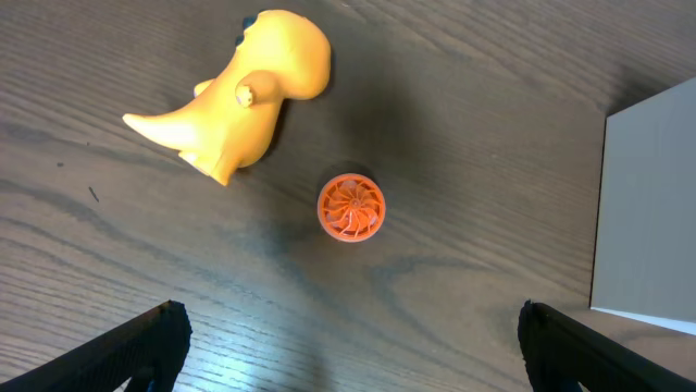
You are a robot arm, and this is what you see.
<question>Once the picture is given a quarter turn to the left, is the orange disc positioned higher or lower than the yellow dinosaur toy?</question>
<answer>Higher</answer>
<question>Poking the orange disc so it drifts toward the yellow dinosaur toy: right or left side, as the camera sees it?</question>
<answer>Right</answer>
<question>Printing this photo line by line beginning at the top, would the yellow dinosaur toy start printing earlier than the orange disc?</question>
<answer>Yes</answer>
